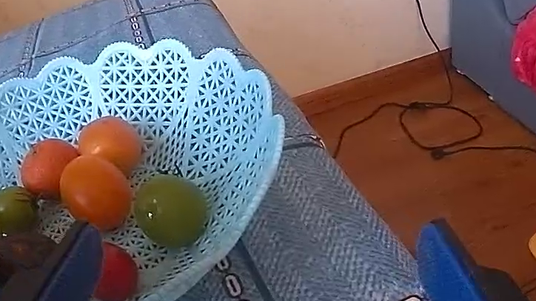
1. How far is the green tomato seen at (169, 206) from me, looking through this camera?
20.3 cm.
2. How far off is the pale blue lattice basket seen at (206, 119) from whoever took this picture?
26.4 cm.
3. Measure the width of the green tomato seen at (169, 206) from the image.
3.7 cm.
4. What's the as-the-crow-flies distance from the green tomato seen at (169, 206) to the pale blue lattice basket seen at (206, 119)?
7.3 cm.
